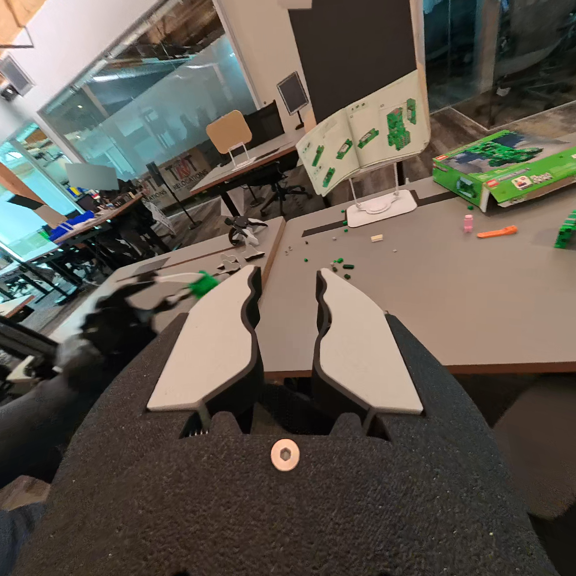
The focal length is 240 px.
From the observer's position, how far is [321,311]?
0.336 ft

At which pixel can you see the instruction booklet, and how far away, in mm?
[364,146], 721 mm

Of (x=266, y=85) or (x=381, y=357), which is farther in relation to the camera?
(x=266, y=85)

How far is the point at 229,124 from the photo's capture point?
1.947 m

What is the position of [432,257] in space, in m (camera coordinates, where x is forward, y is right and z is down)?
(0.611, 0.366, -0.076)

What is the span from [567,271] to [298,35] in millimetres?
854

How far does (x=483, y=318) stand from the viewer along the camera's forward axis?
454 mm

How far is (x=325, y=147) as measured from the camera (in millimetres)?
748

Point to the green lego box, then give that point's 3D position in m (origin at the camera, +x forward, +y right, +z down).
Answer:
[505, 174], at (0.609, 0.547, -0.285)

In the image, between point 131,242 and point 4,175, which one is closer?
point 131,242

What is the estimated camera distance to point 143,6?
9.925ft

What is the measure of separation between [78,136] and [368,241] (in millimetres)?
6054

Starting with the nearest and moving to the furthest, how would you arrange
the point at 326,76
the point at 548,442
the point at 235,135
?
the point at 548,442 < the point at 326,76 < the point at 235,135

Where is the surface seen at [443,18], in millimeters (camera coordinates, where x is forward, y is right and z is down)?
(2759, 1772, -3077)

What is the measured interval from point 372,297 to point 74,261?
15.844 feet

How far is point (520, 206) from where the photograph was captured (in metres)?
0.612

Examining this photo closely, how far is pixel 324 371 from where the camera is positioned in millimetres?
71

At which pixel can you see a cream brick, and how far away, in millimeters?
(376, 238), 740 millimeters

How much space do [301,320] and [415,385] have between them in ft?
1.874

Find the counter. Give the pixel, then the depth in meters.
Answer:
(436, 311), 0.501 meters

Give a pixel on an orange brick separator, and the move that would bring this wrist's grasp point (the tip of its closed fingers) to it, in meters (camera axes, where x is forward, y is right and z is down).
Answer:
(497, 232), offset (0.433, 0.499, -0.123)

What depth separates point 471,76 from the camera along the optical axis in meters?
3.123

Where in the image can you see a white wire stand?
[382, 207]
